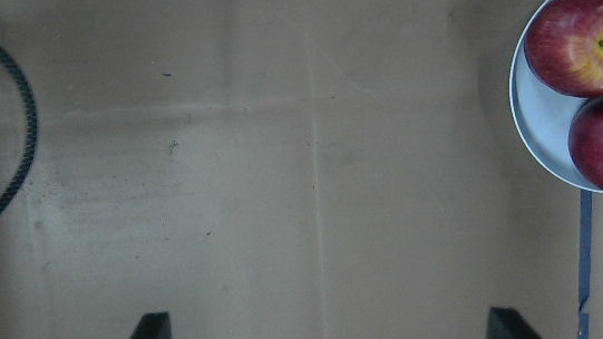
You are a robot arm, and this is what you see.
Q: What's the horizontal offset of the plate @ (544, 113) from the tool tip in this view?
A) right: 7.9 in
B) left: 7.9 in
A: A
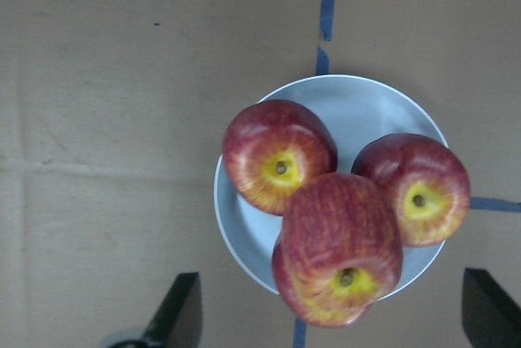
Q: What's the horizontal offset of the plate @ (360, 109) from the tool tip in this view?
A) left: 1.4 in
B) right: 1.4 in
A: B
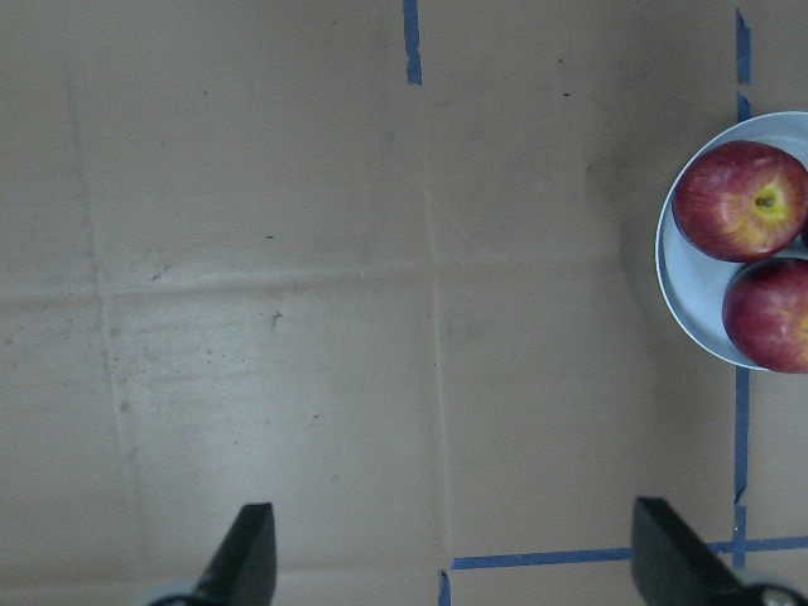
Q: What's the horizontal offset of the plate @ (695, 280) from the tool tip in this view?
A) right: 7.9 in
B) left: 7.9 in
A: A
